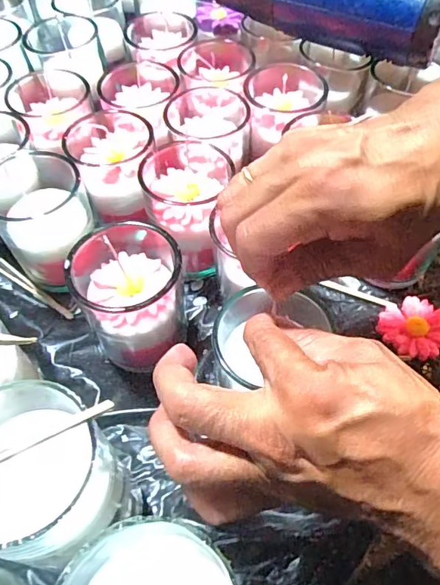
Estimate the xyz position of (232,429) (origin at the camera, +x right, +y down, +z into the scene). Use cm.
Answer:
(0.5, 5.9, 19.9)

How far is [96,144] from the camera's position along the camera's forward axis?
392 millimetres

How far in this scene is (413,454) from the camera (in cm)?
18.6

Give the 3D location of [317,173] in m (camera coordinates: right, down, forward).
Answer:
(0.044, -0.053, 0.205)

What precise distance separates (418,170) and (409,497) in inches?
5.61

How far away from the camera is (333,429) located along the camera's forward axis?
187 millimetres

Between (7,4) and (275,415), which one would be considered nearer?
(275,415)

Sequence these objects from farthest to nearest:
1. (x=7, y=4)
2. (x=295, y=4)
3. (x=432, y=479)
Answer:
(x=7, y=4) → (x=295, y=4) → (x=432, y=479)

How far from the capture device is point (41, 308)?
38.3 centimetres

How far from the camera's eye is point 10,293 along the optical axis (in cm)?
39.3

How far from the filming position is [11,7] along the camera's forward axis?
1.662ft

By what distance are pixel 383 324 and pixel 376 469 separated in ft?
0.629

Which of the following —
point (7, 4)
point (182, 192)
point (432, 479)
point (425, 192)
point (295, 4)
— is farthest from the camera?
point (7, 4)

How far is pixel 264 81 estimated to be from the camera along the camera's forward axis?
44.5 centimetres

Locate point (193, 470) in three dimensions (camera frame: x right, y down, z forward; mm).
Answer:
(-12, 78, 204)

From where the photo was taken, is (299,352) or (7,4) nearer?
(299,352)

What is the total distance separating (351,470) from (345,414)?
0.024 meters

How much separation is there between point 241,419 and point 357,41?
0.363 metres

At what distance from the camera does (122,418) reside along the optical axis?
0.331m

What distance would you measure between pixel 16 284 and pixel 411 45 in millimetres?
388

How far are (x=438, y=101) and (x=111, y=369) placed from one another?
0.909 ft

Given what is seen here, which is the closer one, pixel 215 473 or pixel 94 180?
pixel 215 473

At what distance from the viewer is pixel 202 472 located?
20.4 centimetres
